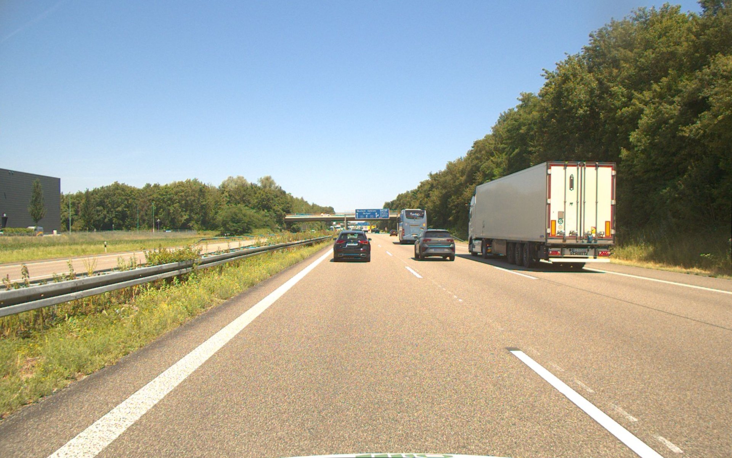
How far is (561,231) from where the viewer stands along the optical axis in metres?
22.1

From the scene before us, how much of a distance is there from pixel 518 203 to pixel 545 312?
15880 mm

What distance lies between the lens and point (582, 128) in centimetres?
5053

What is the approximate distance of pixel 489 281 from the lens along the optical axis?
60.6 feet

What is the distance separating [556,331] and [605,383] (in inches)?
125

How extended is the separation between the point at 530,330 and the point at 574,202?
13667mm

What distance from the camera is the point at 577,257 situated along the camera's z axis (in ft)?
82.3

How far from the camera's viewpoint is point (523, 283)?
1811cm

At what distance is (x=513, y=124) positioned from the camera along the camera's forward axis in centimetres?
6654

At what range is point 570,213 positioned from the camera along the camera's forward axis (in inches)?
871

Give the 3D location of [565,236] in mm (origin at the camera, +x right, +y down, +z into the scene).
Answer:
(6946, 371, 22143)

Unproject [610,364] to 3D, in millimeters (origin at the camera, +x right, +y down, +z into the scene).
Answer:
(2770, 1541, 7153)

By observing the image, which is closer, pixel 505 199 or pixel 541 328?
pixel 541 328

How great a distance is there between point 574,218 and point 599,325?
1272 cm

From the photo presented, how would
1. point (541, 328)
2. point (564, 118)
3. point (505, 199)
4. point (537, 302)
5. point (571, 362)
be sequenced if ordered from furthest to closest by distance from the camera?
point (564, 118), point (505, 199), point (537, 302), point (541, 328), point (571, 362)

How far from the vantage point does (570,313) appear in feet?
37.7

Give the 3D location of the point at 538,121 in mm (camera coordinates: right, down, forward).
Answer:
(16814, -10044, 62355)

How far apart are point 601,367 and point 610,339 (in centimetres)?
196

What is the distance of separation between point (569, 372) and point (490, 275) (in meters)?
14.5

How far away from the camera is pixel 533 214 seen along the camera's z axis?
81.8 ft

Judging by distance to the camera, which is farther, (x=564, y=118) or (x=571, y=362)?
(x=564, y=118)

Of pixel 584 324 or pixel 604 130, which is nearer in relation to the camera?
pixel 584 324

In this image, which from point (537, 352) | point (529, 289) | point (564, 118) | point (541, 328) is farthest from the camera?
point (564, 118)
